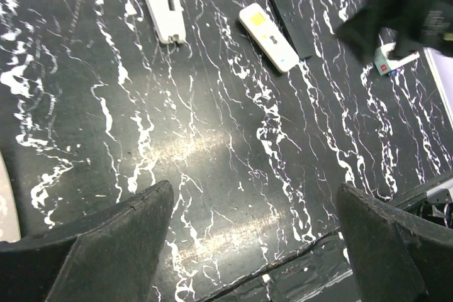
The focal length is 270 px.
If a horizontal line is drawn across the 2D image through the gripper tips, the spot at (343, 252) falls below it.
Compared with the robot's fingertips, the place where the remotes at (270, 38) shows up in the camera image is higher.
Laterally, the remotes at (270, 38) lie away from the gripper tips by 2.4 centimetres right.
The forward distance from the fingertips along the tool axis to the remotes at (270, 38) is 38.7 centimetres.
